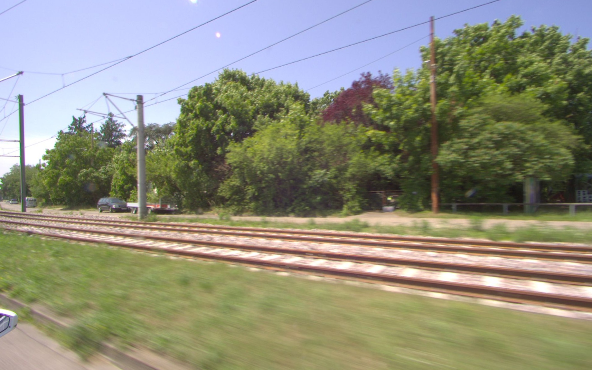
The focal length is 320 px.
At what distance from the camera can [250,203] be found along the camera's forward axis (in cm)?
2272

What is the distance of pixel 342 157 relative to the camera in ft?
65.6

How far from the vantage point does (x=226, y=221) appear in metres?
15.1

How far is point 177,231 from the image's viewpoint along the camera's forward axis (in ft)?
42.0

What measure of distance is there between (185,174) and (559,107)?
27363 millimetres

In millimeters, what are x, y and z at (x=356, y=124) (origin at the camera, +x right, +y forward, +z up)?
(4059, 21227, 3881)

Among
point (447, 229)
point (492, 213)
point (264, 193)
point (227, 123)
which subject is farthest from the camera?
point (227, 123)

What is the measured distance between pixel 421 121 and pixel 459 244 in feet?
48.2

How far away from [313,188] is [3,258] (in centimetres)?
1561

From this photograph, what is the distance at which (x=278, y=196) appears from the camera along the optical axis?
21805 millimetres

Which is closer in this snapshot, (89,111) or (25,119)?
(89,111)

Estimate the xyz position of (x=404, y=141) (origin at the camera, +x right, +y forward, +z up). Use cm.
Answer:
(691, 2012, 266)

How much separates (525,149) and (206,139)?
21287 mm

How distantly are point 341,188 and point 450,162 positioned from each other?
627 centimetres

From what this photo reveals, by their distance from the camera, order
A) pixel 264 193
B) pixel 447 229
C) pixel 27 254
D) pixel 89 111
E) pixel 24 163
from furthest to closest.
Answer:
pixel 24 163
pixel 264 193
pixel 89 111
pixel 447 229
pixel 27 254

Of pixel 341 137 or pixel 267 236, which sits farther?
pixel 341 137

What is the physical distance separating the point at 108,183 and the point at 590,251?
50089 millimetres

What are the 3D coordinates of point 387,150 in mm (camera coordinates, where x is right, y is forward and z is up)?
(6426, 22244, 2295)

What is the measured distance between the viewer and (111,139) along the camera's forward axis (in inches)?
3079

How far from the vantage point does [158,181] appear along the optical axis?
2841 centimetres

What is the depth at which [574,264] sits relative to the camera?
20.0ft

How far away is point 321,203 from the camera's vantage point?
2122cm
